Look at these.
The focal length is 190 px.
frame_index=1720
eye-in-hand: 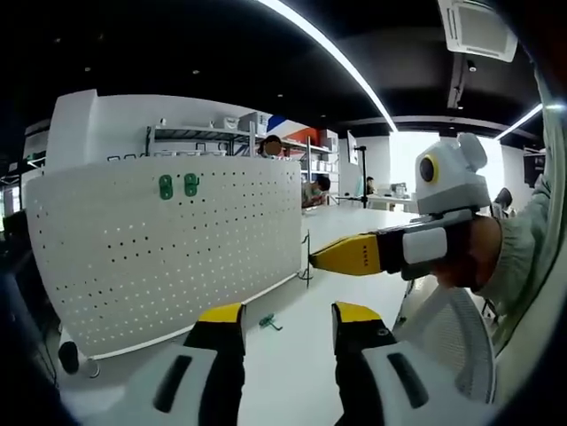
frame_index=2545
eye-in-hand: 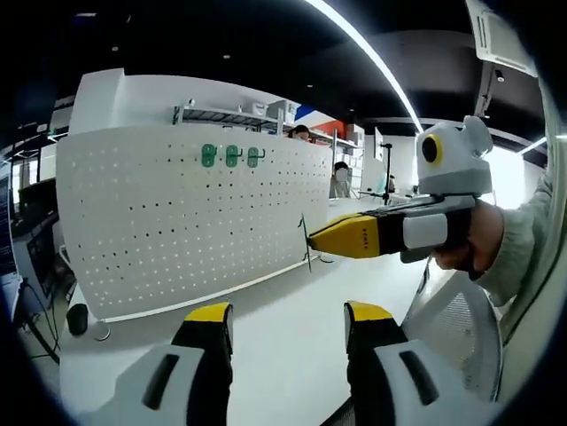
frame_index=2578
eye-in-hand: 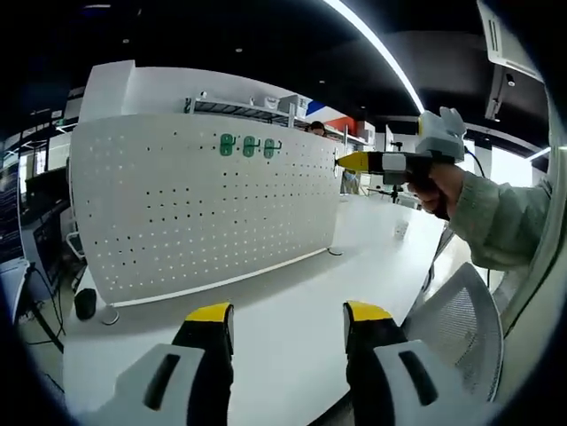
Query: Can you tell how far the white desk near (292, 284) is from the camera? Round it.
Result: 0.44 m.
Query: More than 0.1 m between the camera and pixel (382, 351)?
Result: Nope.
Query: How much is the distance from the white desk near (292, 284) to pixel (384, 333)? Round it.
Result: 0.39 m.
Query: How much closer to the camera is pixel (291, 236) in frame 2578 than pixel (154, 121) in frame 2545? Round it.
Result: 1.36 m.
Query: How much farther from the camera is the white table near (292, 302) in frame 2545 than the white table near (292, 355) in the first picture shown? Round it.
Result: 0.12 m.
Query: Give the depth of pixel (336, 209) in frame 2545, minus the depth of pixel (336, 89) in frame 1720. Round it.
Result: -1.34 m.
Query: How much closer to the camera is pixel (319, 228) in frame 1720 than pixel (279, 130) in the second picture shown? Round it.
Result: 1.43 m.
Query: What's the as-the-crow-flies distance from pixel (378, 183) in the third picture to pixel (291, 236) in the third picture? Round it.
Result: 4.96 m.
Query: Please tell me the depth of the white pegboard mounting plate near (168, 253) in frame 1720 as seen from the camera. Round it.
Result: 0.30 m.
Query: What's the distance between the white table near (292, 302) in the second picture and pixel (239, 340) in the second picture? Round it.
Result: 0.16 m.
